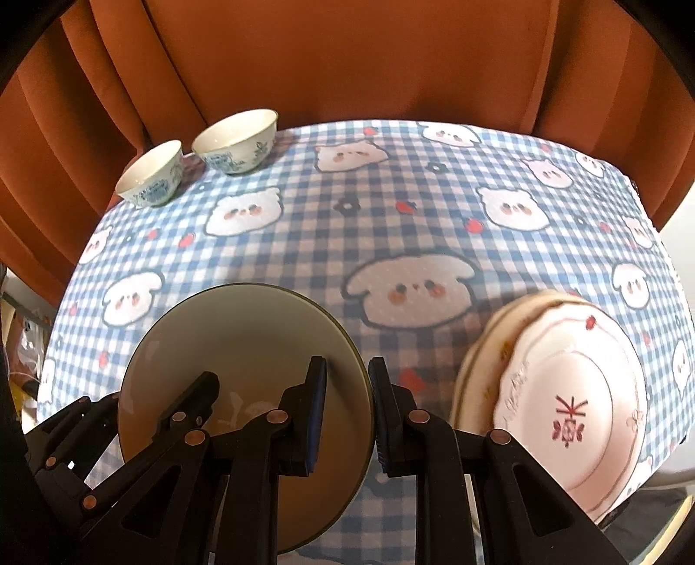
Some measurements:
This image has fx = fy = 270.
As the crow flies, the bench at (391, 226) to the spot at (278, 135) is 29.0 centimetres.
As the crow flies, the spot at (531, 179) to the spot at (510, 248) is 17.4 centimetres.
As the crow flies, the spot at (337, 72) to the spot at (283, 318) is 40.0 centimetres.
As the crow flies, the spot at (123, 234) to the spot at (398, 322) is 43.6 centimetres.
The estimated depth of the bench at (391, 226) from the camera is 26.6 centimetres.
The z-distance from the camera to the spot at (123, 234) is 31.6 centimetres.
